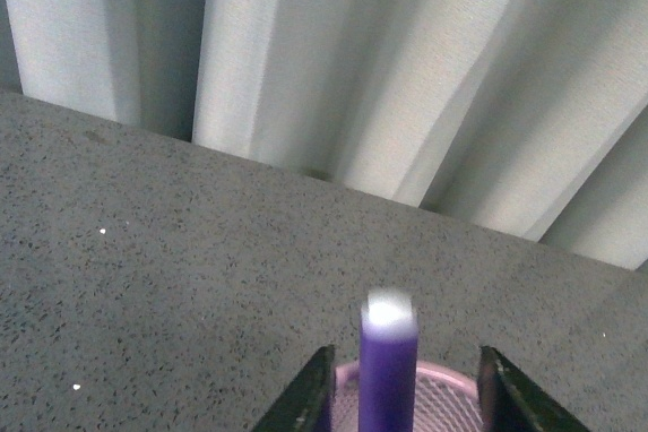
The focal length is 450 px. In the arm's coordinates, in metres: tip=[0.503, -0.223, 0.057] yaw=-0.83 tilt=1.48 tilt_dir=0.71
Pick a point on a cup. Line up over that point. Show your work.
Cup: pixel (443, 382)
Where the gripper would land: (386, 388)
Gap right in the picture: about 0.023 m
Gap up in the picture: about 0.016 m
Picture right, in the arm's axes = (cos(yaw), sin(yaw)) = (cos(-0.83), sin(-0.83)) = (0.675, -0.738)
Picture up, in the arm's axes = (-sin(yaw), cos(yaw)) = (0.738, 0.675)
Move = gap right * picture right + gap up * picture up = 0.023 * (0.675, -0.738) + 0.016 * (0.738, 0.675) = (0.027, -0.006) m
Goal = tip + move = (0.503, -0.223) + (0.027, -0.006) = (0.530, -0.229) m
Length of the move = sqrt(0.027^2 + (-0.006)^2) = 0.028 m
Lined up before the move (within 0.02 m)? 0.028 >= 0.02, so no
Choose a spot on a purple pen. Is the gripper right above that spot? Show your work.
Purple pen: pixel (387, 421)
Where the gripper would land: (386, 388)
Gap right in the picture: about 0.003 m
Gap up in the picture: about -0.004 m
Picture right, in the arm's axes = (cos(yaw), sin(yaw)) = (cos(-0.83), sin(-0.83)) = (0.675, -0.738)
Picture up, in the arm's axes = (-sin(yaw), cos(yaw)) = (0.738, 0.675)
Move = gap right * picture right + gap up * picture up = 0.003 * (0.675, -0.738) + (-0.004) * (0.738, 0.675) = (-0.001, -0.005) m
Goal = tip + move = (0.503, -0.223) + (-0.001, -0.005) = (0.502, -0.228) m
Length of the move = sqrt((-0.001)^2 + (-0.005)^2) = 0.005 m
Lined up (within 0.02 m)? 0.005 < 0.02, so yes
